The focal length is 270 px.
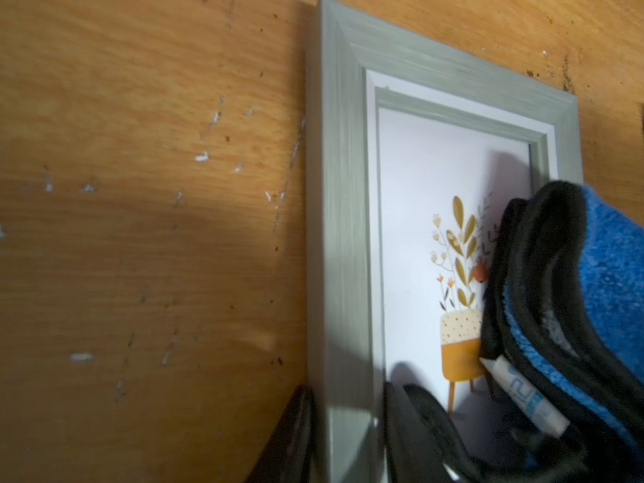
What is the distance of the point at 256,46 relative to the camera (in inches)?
3.92

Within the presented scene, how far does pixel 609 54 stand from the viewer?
0.18 metres

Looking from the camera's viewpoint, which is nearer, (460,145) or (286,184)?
(286,184)

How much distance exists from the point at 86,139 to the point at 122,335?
0.05 m

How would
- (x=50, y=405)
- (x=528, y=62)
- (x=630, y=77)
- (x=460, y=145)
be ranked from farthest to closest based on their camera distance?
1. (x=630, y=77)
2. (x=528, y=62)
3. (x=460, y=145)
4. (x=50, y=405)

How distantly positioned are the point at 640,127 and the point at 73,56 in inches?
13.26

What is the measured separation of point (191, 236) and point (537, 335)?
4.75 inches

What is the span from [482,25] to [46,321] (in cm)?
21.6

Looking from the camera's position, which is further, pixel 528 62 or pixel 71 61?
pixel 528 62

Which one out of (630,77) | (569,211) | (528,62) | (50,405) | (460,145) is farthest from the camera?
(630,77)

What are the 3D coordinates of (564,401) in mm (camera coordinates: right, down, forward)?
(82, 50, 85)

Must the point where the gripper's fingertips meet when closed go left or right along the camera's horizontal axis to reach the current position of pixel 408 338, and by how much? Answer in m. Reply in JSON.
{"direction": "right", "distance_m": 0.027}

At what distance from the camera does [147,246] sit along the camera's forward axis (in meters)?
0.09

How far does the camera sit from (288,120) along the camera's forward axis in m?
0.10

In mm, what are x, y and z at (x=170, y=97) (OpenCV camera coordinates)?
(-48, -43, 90)

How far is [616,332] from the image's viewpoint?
86 millimetres

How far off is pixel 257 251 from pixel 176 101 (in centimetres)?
5.2

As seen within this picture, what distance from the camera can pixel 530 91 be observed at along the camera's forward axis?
127 millimetres

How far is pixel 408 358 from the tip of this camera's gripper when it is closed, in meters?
0.03

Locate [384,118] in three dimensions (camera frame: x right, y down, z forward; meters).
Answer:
(0.025, -0.047, 0.108)

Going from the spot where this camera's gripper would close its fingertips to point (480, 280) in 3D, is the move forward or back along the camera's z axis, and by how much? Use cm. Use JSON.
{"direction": "forward", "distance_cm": 2.2}

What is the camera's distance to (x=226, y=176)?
0.09m

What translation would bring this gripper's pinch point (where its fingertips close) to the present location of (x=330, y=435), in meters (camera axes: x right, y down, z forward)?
(-0.004, 0.002, -0.016)

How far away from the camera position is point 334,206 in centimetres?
8.7

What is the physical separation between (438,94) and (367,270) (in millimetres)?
77

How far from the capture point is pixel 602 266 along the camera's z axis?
8.9 cm
